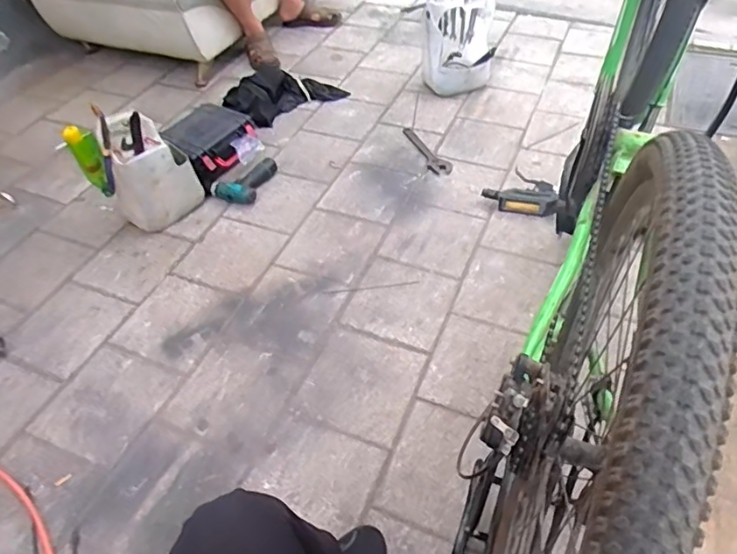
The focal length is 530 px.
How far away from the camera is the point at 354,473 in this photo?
1.028 metres

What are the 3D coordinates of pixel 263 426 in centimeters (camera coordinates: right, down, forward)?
(-21.6, 30.8, 109.7)

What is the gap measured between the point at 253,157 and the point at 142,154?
380 mm

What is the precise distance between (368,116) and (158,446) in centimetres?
135.6

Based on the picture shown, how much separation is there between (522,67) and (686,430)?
2086 mm

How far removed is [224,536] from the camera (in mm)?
502

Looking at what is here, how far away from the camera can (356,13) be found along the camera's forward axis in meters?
2.406

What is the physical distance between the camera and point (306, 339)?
124.5 cm

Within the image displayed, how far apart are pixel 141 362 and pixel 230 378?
0.687 ft

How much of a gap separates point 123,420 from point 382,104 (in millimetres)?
1404

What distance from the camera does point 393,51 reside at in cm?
227.5

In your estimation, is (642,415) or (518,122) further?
(518,122)

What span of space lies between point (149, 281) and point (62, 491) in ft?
1.774

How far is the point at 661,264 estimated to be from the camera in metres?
0.306

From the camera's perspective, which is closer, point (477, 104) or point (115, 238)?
point (115, 238)

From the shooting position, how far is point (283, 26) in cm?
243.8

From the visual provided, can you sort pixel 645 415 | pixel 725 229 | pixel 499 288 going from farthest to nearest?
pixel 499 288 > pixel 725 229 > pixel 645 415

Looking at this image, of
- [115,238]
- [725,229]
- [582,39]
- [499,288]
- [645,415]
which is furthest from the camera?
[582,39]

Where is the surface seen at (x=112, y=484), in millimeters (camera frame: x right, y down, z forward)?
(-487, 394, 1011)

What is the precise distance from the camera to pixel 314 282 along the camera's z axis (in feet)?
4.472

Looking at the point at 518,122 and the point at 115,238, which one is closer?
the point at 115,238

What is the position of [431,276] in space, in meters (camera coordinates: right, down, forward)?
(0.162, -0.001, 1.376)

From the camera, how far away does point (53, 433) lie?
1072mm
